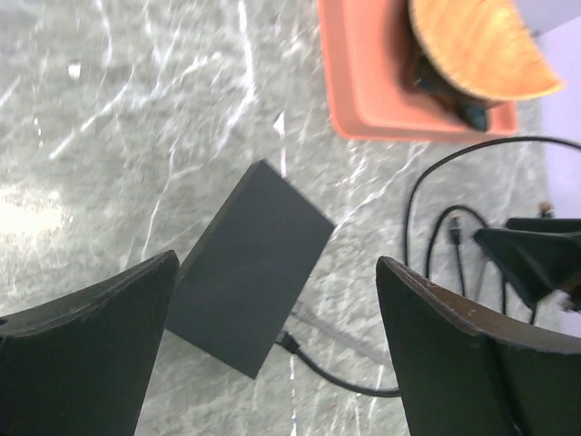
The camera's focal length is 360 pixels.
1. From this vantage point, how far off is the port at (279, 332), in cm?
roughly 30.6 cm
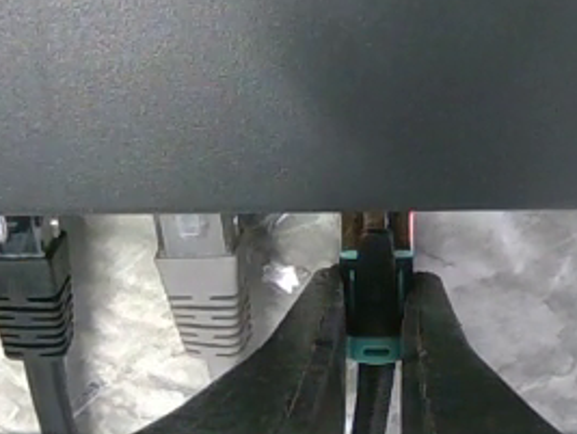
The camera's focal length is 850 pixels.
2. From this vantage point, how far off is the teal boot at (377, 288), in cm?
roughly 13.2 cm
